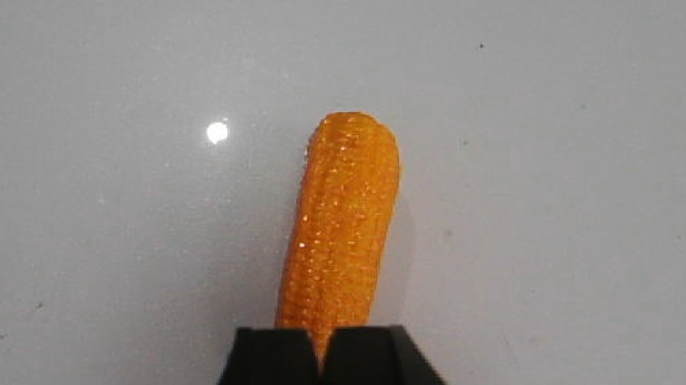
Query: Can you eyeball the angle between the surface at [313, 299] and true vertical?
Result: ~79 degrees.
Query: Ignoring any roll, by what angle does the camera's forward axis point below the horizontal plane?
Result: ~64 degrees.
